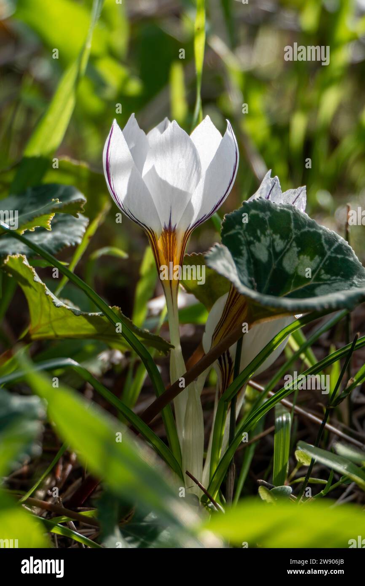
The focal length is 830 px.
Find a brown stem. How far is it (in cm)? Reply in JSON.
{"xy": [191, 374], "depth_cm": 22.9}
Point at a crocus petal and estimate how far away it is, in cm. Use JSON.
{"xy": [128, 182], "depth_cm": 22.7}
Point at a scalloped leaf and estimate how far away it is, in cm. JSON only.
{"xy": [67, 315], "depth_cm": 25.3}
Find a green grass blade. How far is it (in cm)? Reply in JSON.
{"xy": [281, 444], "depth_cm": 24.9}
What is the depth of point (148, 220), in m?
0.23
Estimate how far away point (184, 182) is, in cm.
22.8
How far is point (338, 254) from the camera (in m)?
0.22
